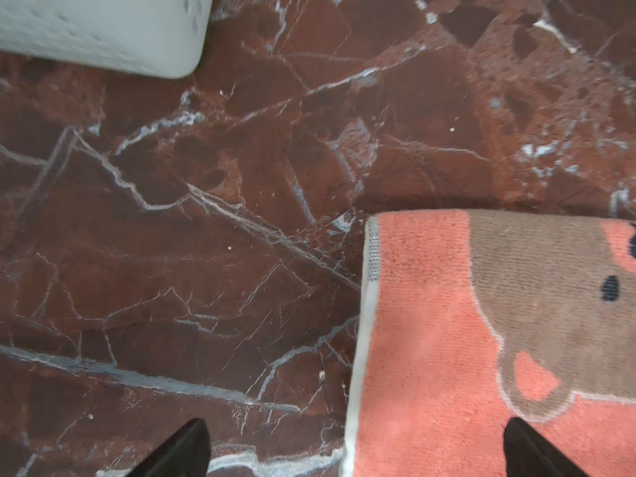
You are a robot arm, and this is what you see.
Input: On which side, left or right, of the fingers is the white basket located at (69, 36)? Tell me briefly.
Output: Hmm, left.
Input: How far sideways must you move the gripper to be aligned with the cloth located at (531, 346)? Tell me briefly.
Output: About 0.09 metres right.
Input: Forward distance along the tool axis, fingertips to the cloth located at (531, 346)? Tell me briefly.
Output: Around 0.06 metres to go.
Input: Please tell me if, in the camera image, the end effector must shift up or down to be aimed at the white basket located at (69, 36). Tell me briefly.
Output: Up from the camera's view.
Input: Still short of the white basket located at (69, 36) after the jaws advance 0.22 metres straight ahead? (Y/N)
Output: N
